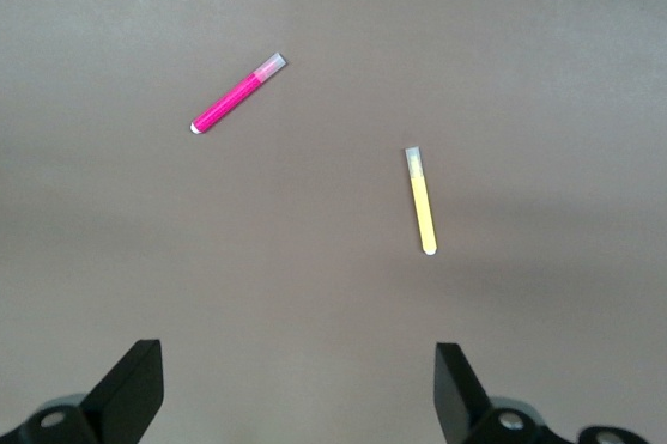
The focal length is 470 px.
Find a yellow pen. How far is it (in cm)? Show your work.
Pixel: (412, 153)
Opposite edges: (412, 147), (431, 254)
Span in the image = √((431 - 412)² + (254 - 147)²) = 109 px
Physical span ≈ 13.4 cm
Distance from the camera = focal length · physical span / span in the image = 470 · 13.4 / 109 = 57.8 cm
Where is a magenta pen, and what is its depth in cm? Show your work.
Pixel: (220, 108)
Opposite edges: (192, 132), (282, 56)
Span in the image = √((282 - 192)² + (132 - 56)²) = 118 px
Physical span ≈ 13.5 cm
Distance from the camera = focal length · physical span / span in the image = 470 · 13.5 / 118 = 53.8 cm
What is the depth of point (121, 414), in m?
0.121
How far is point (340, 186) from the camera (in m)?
0.557
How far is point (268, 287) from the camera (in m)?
0.586
